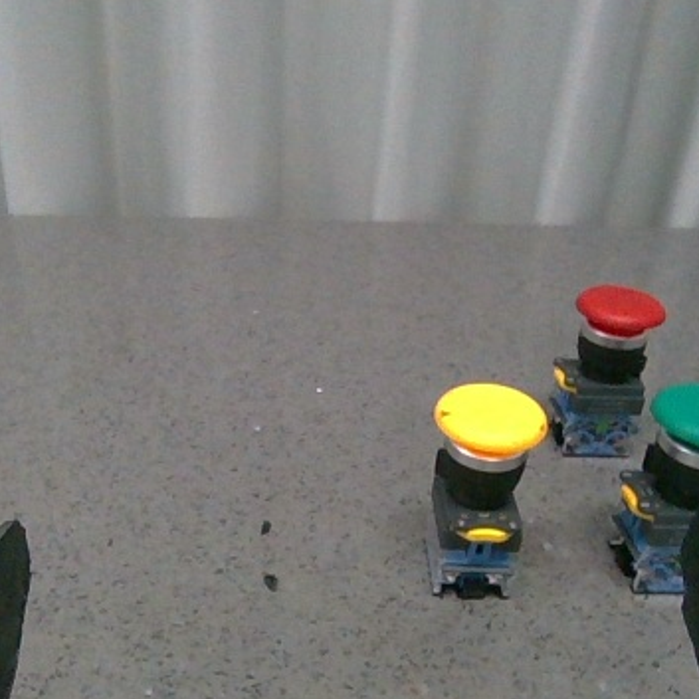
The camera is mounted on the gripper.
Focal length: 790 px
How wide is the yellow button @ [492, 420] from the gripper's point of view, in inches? My estimate is 1.5 inches.
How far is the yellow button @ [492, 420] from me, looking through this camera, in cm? 27.3 centimetres or so.
